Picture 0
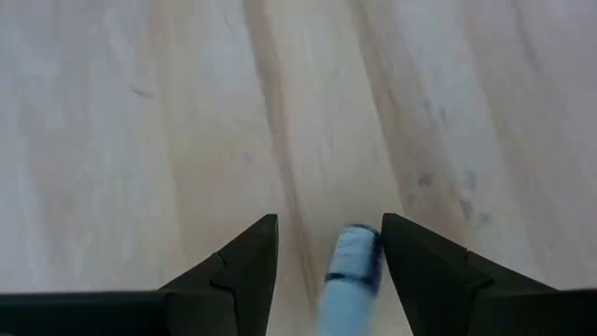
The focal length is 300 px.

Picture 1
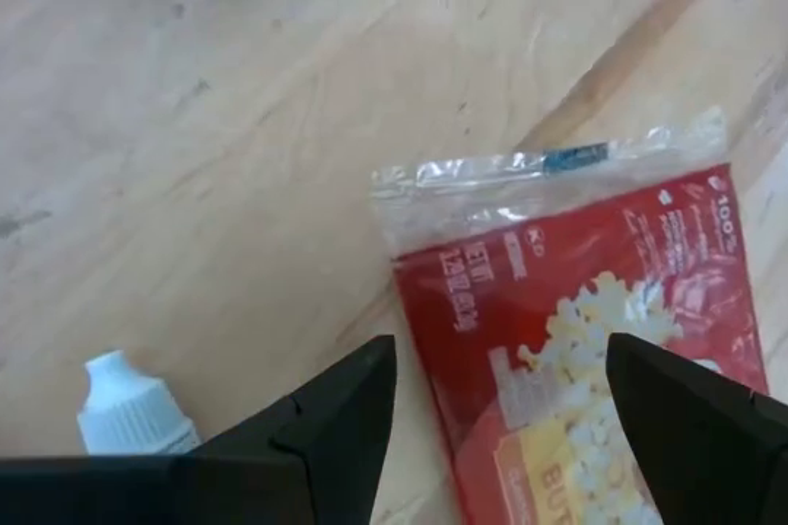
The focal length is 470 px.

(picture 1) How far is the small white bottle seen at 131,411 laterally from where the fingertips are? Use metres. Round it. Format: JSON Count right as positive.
{"right_m": -0.07}
